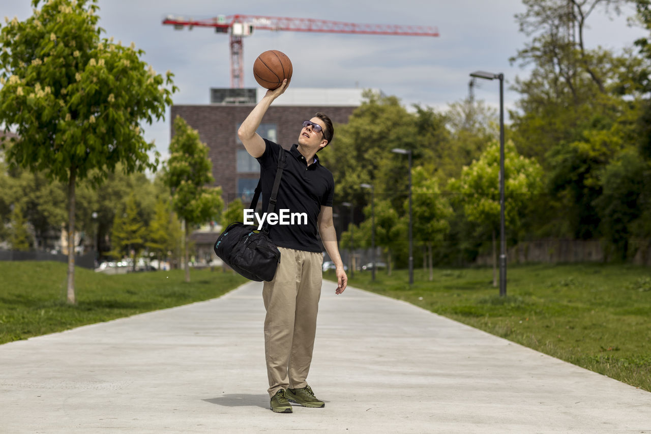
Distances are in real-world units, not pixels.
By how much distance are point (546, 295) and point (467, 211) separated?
866 cm

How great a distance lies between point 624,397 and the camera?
6.30 meters

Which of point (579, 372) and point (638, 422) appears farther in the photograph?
point (579, 372)

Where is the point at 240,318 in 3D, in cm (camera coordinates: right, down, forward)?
(-167, 199, 1528)

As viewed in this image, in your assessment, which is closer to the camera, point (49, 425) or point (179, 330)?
point (49, 425)

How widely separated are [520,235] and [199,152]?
25530 millimetres

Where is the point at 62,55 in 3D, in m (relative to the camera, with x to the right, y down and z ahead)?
(-5.53, -3.40, 16.34)

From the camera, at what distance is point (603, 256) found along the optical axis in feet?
141

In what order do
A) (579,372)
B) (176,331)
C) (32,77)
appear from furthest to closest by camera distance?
(32,77)
(176,331)
(579,372)

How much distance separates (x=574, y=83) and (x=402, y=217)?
2066 centimetres

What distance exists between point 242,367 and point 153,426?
3.15 metres

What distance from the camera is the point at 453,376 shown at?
25.2 feet

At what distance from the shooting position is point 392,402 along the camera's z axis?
5992 millimetres

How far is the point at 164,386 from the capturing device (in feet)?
21.5

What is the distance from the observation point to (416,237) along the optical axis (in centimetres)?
4544

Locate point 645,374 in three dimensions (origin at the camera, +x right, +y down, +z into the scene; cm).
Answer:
(323, 159, 785)

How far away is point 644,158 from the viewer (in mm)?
35281

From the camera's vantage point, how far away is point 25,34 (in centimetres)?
1648

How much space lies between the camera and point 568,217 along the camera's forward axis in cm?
4662

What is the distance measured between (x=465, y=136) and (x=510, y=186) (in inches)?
1380

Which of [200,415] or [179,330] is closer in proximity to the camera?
[200,415]

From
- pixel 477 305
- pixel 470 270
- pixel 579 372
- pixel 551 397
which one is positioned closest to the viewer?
pixel 551 397

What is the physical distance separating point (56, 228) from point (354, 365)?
76471 mm
